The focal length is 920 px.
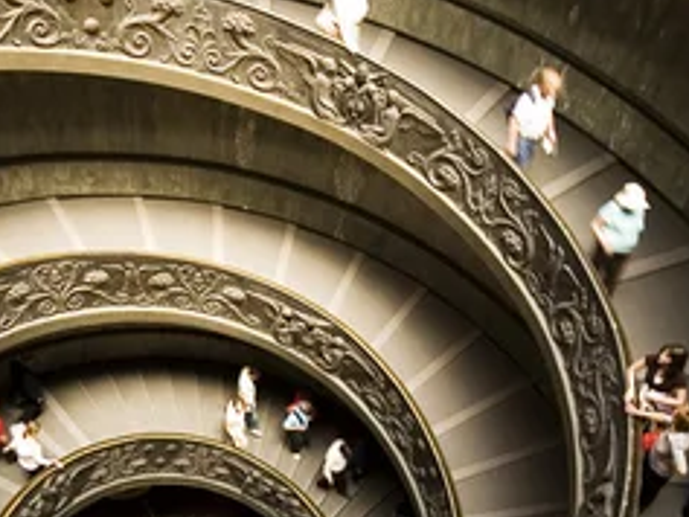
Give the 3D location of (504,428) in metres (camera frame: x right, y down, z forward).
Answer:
(1.62, 1.76, 9.48)

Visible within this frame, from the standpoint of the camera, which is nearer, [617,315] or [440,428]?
[617,315]

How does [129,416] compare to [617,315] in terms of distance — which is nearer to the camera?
[617,315]

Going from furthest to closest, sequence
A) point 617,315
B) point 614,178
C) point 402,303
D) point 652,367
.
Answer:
1. point 402,303
2. point 614,178
3. point 617,315
4. point 652,367

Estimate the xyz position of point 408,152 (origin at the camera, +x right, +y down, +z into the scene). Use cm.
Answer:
(55, -93, 852)

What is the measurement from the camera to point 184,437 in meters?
11.6

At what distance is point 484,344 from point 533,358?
2.68 feet

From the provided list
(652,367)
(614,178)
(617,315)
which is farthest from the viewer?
(614,178)

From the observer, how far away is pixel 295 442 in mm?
11867

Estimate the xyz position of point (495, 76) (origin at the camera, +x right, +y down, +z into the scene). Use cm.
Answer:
(143, -173, 938)

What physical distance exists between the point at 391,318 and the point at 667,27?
4.08 metres

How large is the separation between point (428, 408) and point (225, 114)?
3.76 metres

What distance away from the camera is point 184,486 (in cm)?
1232

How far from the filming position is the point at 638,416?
613cm

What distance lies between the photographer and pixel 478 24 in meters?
9.20

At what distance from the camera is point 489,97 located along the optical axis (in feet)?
30.4

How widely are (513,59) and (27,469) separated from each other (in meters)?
7.00

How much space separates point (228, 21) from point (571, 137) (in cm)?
334

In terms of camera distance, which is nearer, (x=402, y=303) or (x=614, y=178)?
(x=614, y=178)

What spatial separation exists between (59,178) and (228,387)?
12.5 feet

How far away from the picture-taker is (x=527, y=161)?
8.25m

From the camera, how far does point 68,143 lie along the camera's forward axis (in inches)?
393

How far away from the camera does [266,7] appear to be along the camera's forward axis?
958cm
